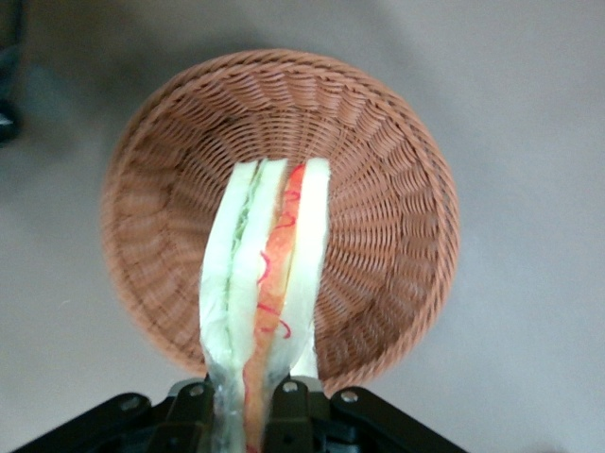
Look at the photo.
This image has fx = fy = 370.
Report the depth value at the spot at pixel x=348, y=58.
[A] 310 mm [B] 83 mm [C] 161 mm [D] 597 mm
A
i need the depth for the spot at pixel x=68, y=220
[A] 1507 mm [B] 739 mm [C] 362 mm [D] 3072 mm
C
From the viewpoint of this shot, is the spot at pixel x=173, y=324 under 580 mm away?
[A] No [B] Yes
B
Which is nearer to the camera, would you say: the spot at pixel x=314, y=220 or the spot at pixel x=401, y=394?
[A] the spot at pixel x=314, y=220 [B] the spot at pixel x=401, y=394
A
From the camera, how far is the spot at pixel x=387, y=51?
[A] 307 mm [B] 209 mm
A
